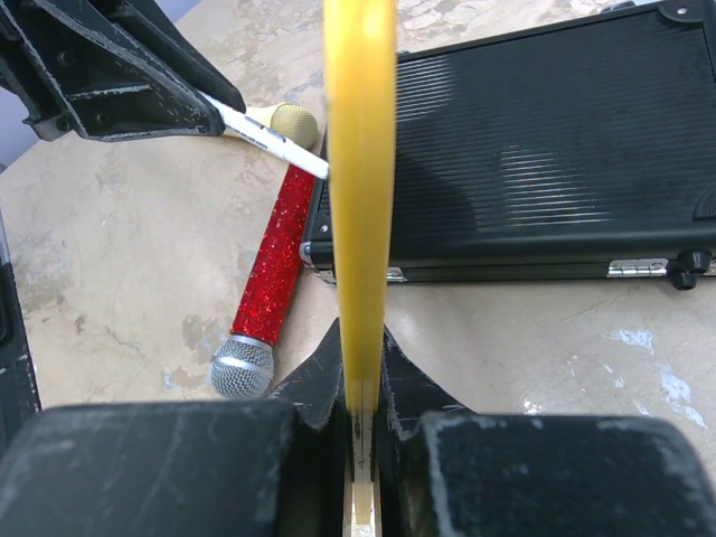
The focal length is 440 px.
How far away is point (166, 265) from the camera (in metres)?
0.473

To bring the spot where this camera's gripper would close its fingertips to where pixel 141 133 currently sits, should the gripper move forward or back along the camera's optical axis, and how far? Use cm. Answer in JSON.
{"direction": "forward", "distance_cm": 7.4}

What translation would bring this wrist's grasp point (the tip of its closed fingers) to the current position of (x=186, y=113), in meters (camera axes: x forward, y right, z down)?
(0.053, -0.082, -0.093)

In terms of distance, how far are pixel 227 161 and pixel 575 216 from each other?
1.269 feet

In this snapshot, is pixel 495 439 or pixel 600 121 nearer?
pixel 495 439

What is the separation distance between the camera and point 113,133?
227 mm

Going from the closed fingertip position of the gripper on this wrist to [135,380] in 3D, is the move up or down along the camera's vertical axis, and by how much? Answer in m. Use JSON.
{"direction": "down", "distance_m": 0.084}

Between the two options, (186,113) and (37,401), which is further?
(37,401)

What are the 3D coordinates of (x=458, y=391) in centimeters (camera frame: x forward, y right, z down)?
(31.1, 6.4, 8.2)

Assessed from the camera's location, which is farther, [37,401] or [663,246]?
[37,401]

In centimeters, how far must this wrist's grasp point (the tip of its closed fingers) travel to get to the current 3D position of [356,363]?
6.9

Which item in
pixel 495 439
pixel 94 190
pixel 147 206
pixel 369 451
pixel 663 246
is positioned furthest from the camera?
pixel 94 190

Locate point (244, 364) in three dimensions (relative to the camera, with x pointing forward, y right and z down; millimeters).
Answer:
(335, -94, 68)

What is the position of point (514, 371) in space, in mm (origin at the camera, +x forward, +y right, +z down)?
(303, 101, 66)

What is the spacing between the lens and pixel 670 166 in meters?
0.262

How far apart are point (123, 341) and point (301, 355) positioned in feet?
0.694

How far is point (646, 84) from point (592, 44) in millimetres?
55

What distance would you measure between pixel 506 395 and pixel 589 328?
0.237ft

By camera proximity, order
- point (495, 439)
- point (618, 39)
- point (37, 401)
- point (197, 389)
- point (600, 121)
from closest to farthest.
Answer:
point (495, 439), point (600, 121), point (618, 39), point (197, 389), point (37, 401)

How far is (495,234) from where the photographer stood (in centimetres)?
28.5

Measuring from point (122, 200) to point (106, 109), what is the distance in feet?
1.232

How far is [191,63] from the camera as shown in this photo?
20.4 centimetres

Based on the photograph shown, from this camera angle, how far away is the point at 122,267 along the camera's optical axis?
1.629 ft

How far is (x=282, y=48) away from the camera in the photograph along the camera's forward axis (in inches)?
22.16

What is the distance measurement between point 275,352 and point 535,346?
209 millimetres

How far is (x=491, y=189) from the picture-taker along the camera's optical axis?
299 millimetres

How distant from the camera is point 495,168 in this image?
30.5 centimetres
